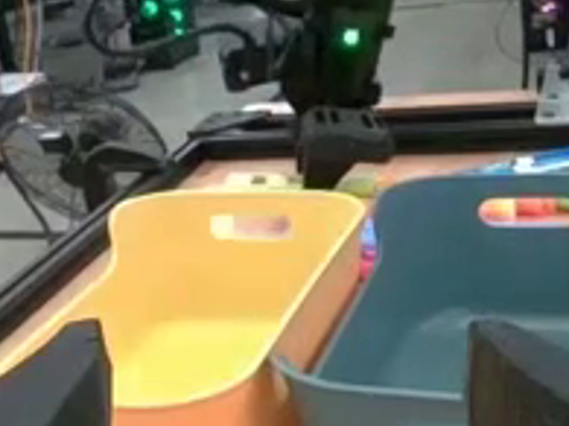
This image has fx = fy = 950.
Input: Tell me the distance from the camera to the spot at pixel <205, 237>.
Output: roughly 516 mm
Input: How far is the spot at pixel <39, 301> from the spot at pixel <366, 103>?
Output: roughly 257 mm
Input: The spot at pixel <21, 281> to the spot at pixel <205, 237>, how far?
Output: roughly 160 mm
Input: What's the z-distance of the spot at pixel <164, 296> from the camera?
Output: roughly 528 mm
Input: Is the spot at pixel <21, 281> more distant from the camera than 400 mm? Yes or no?
Output: yes
Input: Can you tell if the spot at pixel <39, 301> is more than 300 mm away from the camera? Yes or no?
Output: yes
Input: I'd like the distance from the camera to the spot at pixel <103, 237>.
Output: roughly 670 mm
